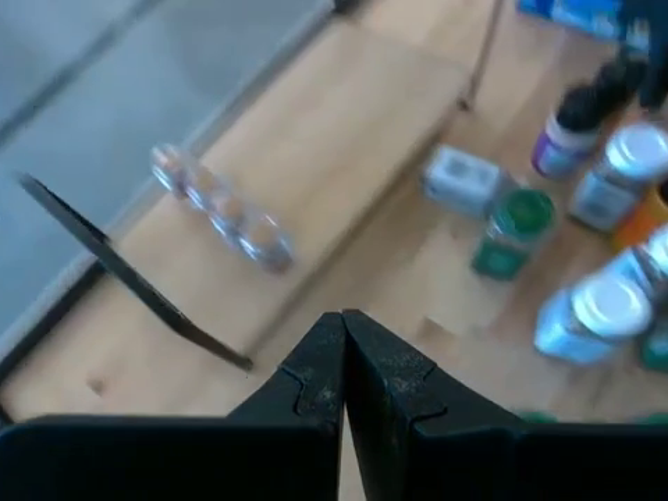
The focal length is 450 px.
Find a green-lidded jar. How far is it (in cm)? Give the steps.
Position in the image: (522, 216)
Endpoints: (490, 219), (535, 247)
Apparent size = sqrt((535 - 490)^2 + (247 - 219)^2) = 53 px
Physical size: about 4.2 cm
Distance from the camera = focal length * physical size / apparent size = 450 * 4.2 / 53 = 35.7 cm
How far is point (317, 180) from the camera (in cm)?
48.0
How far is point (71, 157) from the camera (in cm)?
178.2
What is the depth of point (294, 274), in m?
0.439
